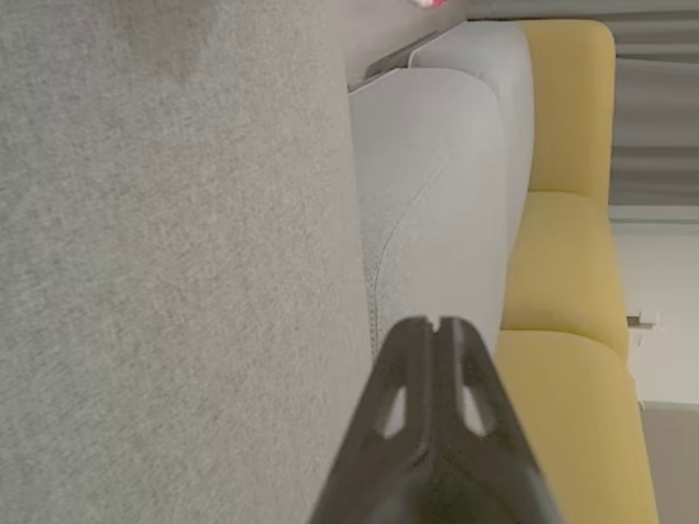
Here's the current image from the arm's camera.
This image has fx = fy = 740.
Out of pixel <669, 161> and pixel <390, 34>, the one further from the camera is pixel <669, 161>.
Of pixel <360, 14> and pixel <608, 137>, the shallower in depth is pixel <360, 14>.
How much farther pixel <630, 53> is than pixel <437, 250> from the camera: 2.71 m.
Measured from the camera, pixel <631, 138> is 3.66 m away.
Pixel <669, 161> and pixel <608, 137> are 1.01 m apart.
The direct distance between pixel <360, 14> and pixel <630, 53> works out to 2.28 m.
